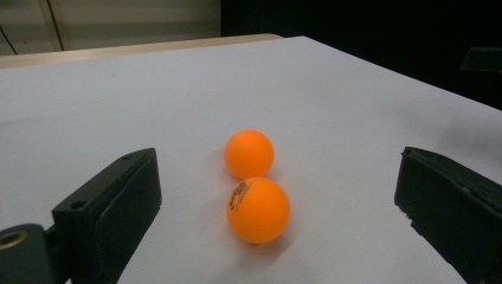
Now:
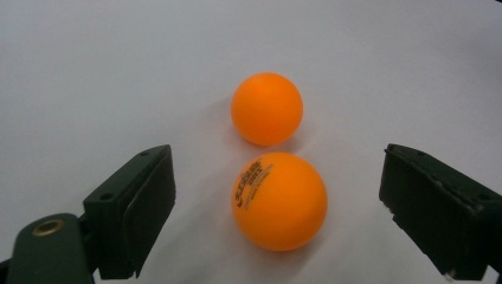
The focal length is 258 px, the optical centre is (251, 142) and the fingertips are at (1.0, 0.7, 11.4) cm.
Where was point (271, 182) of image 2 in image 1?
[253, 193]
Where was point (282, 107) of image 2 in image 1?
[260, 151]
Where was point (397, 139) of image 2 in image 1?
[349, 177]
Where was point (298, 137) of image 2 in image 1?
[274, 176]
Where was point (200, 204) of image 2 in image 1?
[202, 219]
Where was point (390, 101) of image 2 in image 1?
[343, 151]
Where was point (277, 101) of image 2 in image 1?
[256, 147]
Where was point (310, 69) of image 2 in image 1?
[282, 129]
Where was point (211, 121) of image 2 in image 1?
[208, 166]
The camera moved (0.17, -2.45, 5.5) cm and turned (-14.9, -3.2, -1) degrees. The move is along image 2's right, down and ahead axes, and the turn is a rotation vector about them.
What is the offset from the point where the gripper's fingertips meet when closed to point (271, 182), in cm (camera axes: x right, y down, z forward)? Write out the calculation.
Match in image 1: (253, 193)
Lens distortion: small
Corrected for the turn = (253, 193) rotated by (14.9, 3.2, 1) degrees = (267, 125)
Shift in y = 125 - 182 = -57 px
Pixels from centre = 125 - 142 = -17 px
Depth = (focal length * move down - pixels from centre * move ahead) / shift = (258 * (-2.45) - (-17) * 5.5) / (-57) = (-632.1 - (-93.5)) / (-57) = -538.6 / (-57) = 9.4 cm
Right of the camera = (x - centre x) * depth / focal length = (271 - 251) * 9.4 / 258 = 0.7 cm
Down from the camera = (y - centre y) * depth / focal length = (182 - 142) * 9.4 / 258 = 1.5 cm
Offset = (right, down, depth) - fingertips = (0.7, 1.5, 9.4) - (1.0, 0.7, 11.4) = (-0.3, 0.8, -2.0) cm
Between the fingers? yes
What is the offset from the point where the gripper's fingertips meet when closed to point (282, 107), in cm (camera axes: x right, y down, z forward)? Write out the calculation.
Match in image 1: (260, 151)
Lens distortion: small
Corrected for the turn = (260, 151) rotated by (14.9, 3.2, 1) degrees = (275, 83)
Shift in y = 83 - 107 = -24 px
Pixels from centre = 83 - 142 = -59 px
Depth = (focal length * move down - pixels from centre * move ahead) / shift = (258 * (-2.45) - (-59) * 5.5) / (-24) = (-632.1 - (-324.5)) / (-24) = -307.6 / (-24) = 12.8 cm
Right of the camera = (x - centre x) * depth / focal length = (282 - 251) * 12.8 / 258 = 1.5 cm
Down from the camera = (y - centre y) * depth / focal length = (107 - 142) * 12.8 / 258 = -1.7 cm
Offset = (right, down, depth) - fingertips = (1.5, -1.7, 12.8) - (1.0, 0.7, 11.4) = (0.5, -2.4, 1.4) cm
Between the fingers? no
